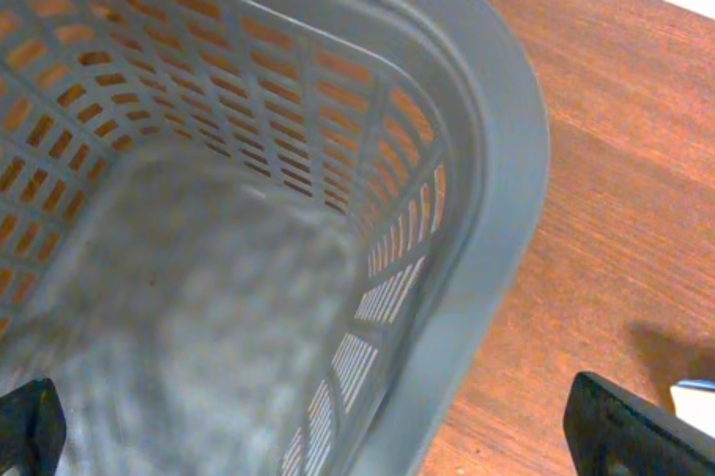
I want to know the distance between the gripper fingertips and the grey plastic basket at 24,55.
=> 299mm
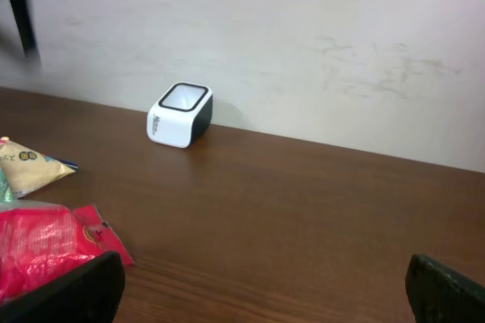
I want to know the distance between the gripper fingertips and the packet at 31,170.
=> 403mm
